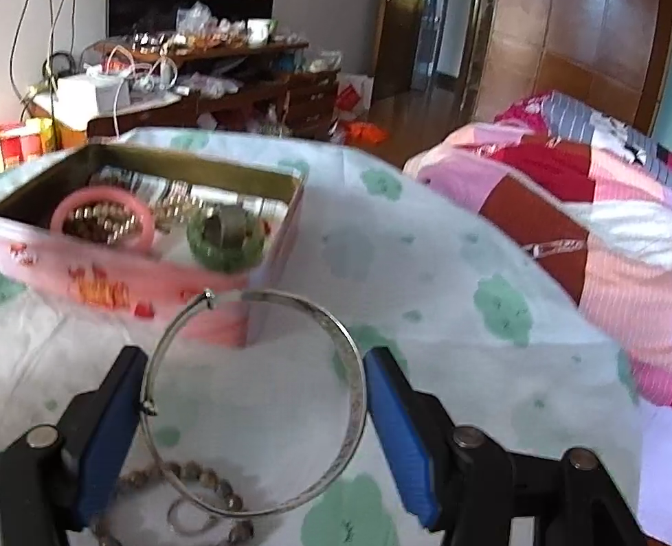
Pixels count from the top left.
Operator: What is the depth value of the spot at pixel (554,126)?
Robot: Roughly 44.4 inches.
Operator: Verify: the spot at pixel (47,110) has smaller depth from the camera than the spot at pixel (534,165). True or false?
Robot: False
Operator: Quick one: depth of the spot at pixel (157,163)?
Robot: 13.0 inches.
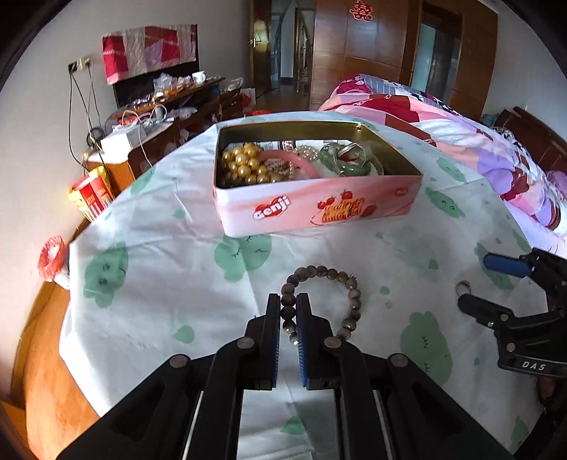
Operator: What is the depth value of the spot at pixel (179,171)?
Robot: Roughly 9.1 inches.
Operator: Verify: the spot at pixel (162,118) has smaller depth from the camera than the spot at pixel (238,162). True or false?
Robot: False
Operator: Quick one: depth of the spot at pixel (146,362)?
Robot: 3.7 inches.
